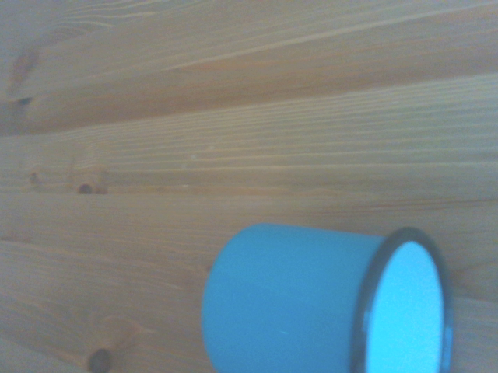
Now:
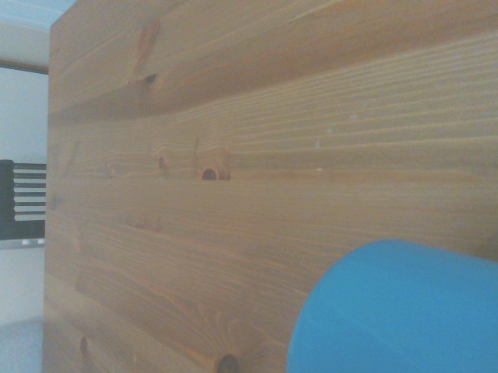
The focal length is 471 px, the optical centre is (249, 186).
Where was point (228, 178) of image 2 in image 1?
[104, 192]
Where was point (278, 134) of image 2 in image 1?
[151, 157]
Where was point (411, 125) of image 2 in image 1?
[250, 155]
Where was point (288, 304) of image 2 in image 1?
[156, 295]
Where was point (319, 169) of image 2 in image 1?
[184, 186]
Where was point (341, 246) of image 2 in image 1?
[201, 245]
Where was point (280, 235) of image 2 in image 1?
[151, 239]
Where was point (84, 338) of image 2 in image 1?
out of view
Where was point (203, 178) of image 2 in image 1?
[78, 192]
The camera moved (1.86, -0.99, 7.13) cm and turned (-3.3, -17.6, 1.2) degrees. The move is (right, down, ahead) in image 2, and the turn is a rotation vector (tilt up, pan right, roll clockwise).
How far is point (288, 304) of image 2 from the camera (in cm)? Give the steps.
Match in image 1: (156, 295)
Lens distortion: small
Without the rotation = (156, 295) rotated by (3.3, 17.6, -1.2) degrees = (304, 266)
Disparity in y = 266 - 304 = -38 px
Pixels from centre = 266 - 186 = 80 px
Depth = (focal length * move down - pixels from centre * move ahead) / disparity = (471 * (-0.99) - 80 * 7.13) / (-38) = (-466.29 - 570.4) / (-38) = -1036.69 / (-38) = 27.3 cm
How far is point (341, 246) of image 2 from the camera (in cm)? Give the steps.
Match in image 1: (201, 245)
Lens distortion: small
Without the rotation = (201, 245) rotated by (3.3, 17.6, -1.2) degrees = (348, 218)
Disparity in y = 218 - 246 = -28 px
Pixels from centre = 218 - 186 = 32 px
Depth = (focal length * move down - pixels from centre * move ahead) / disparity = (471 * (-0.99) - 32 * 7.13) / (-28) = (-466.29 - 228.16) / (-28) = -694.45 / (-28) = 24.8 cm
